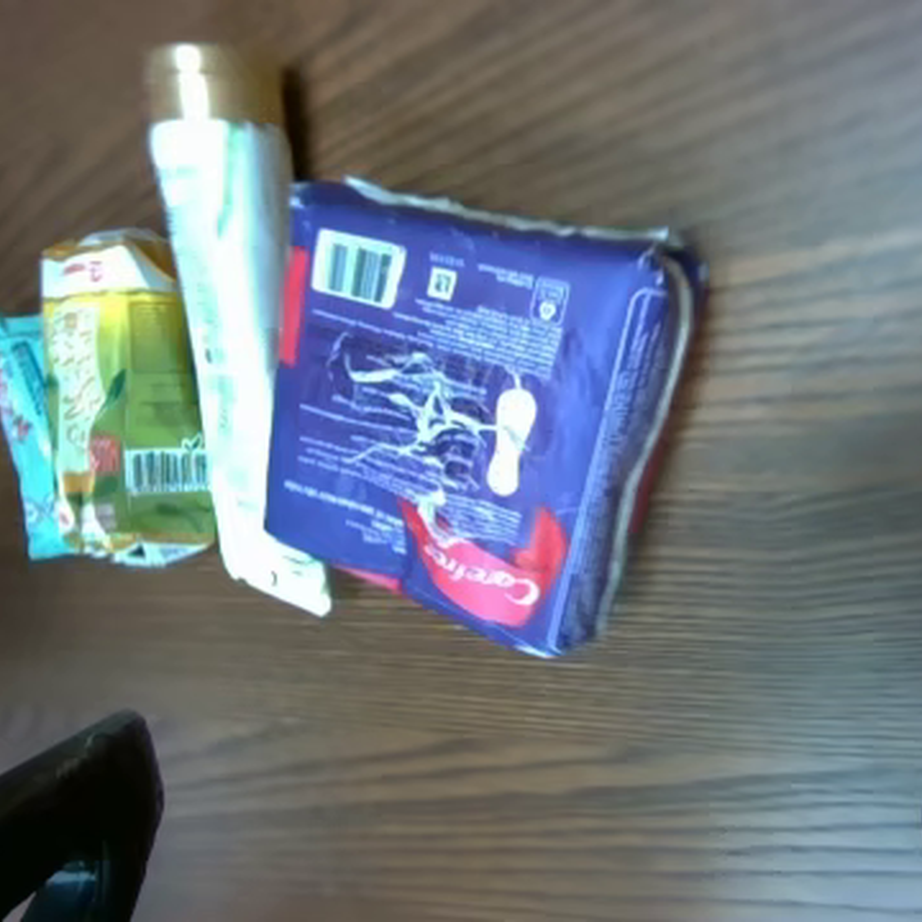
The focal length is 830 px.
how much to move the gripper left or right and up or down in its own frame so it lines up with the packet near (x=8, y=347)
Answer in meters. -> Left: 0.244 meters, then down: 0.040 meters.
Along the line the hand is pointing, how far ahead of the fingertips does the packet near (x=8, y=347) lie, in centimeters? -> 29.1 centimeters.
